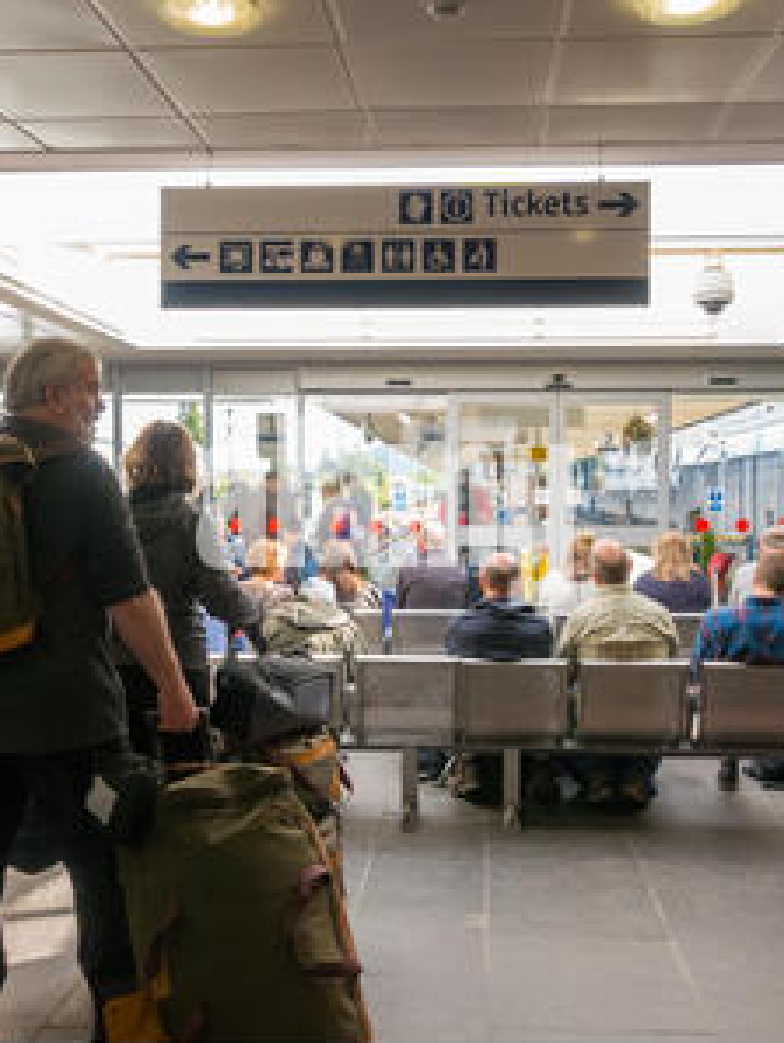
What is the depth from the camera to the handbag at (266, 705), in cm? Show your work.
Edges: (211, 706), (334, 706)
True size parallel to the image plane: about 35.1 cm
Size in the image = 334 - 211 = 123 px
Focal length: about 1030 px
Distance from the camera = focal length * true size / size in the image = 1030 * 35.1 / 123 = 293.9 cm
